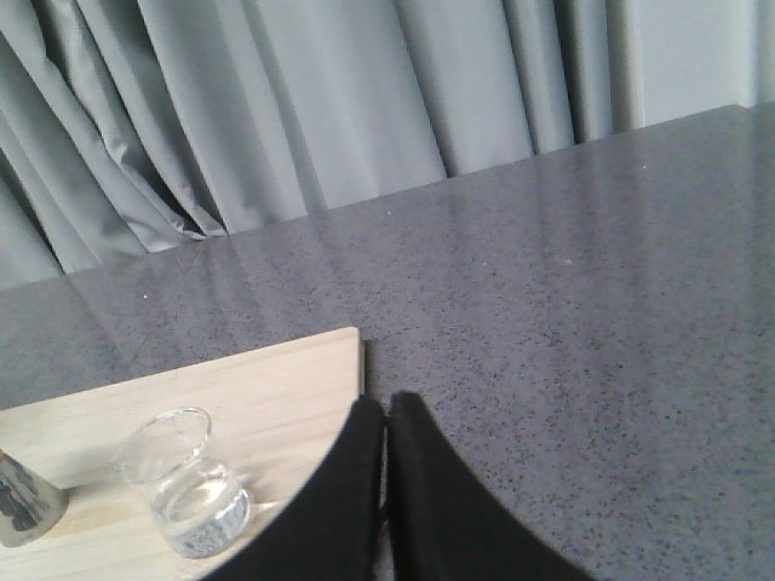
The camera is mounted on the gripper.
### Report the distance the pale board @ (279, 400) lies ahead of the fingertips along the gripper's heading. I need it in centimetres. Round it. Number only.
25

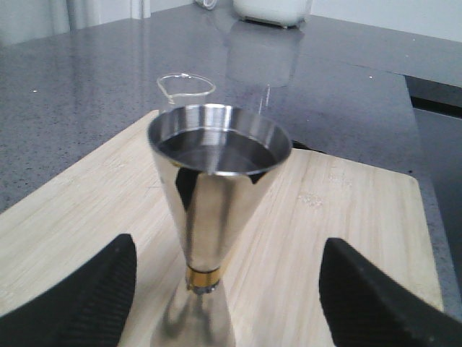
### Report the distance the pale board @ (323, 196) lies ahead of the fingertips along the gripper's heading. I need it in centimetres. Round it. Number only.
17

